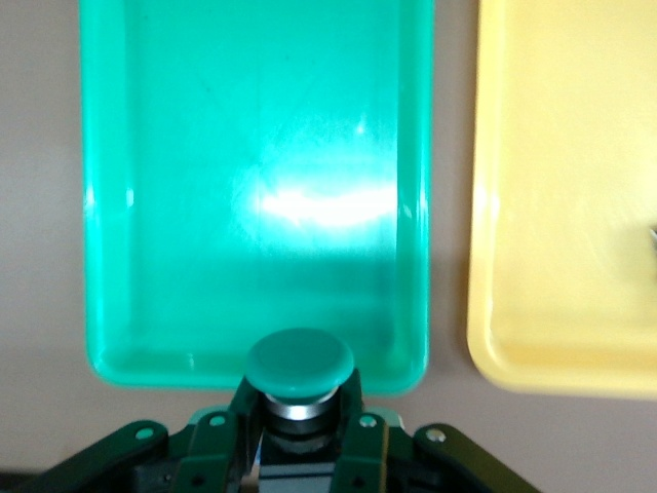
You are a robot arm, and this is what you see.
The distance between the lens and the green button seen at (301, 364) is 0.14 m.
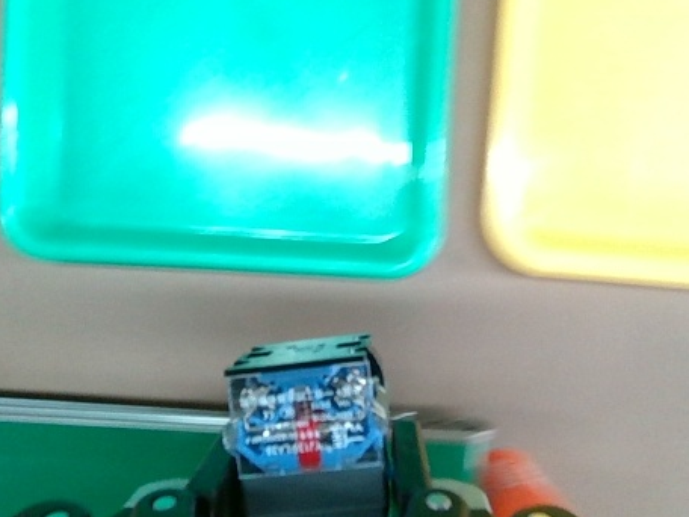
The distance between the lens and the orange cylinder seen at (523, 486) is 0.33 m.
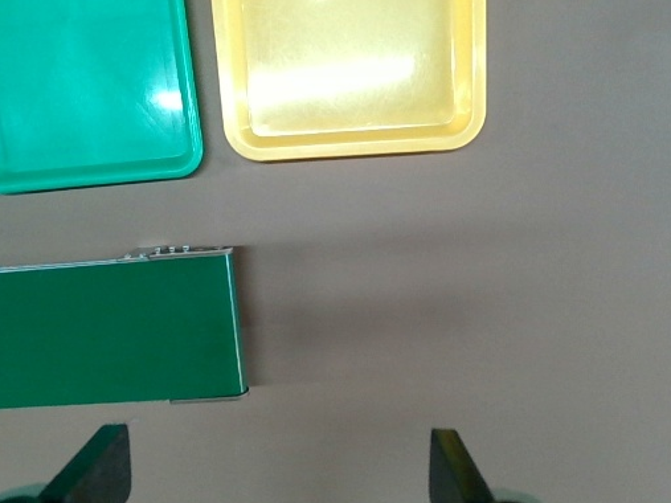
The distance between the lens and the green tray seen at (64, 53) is 0.53 m.
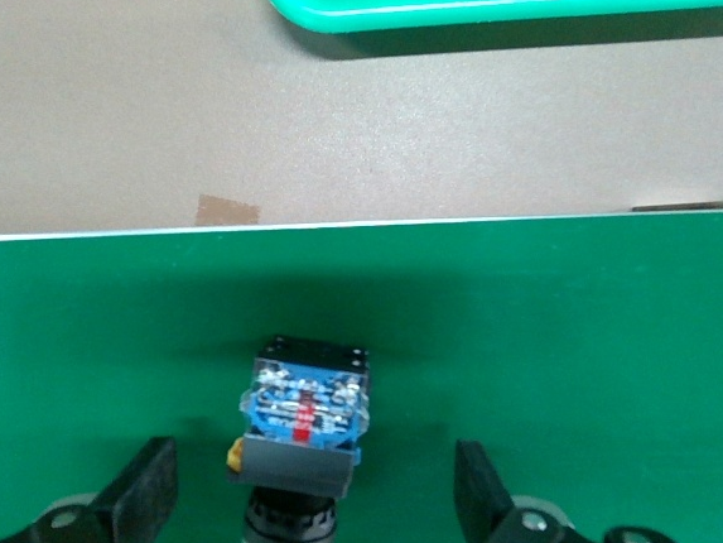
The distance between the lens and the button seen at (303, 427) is 0.13 m.
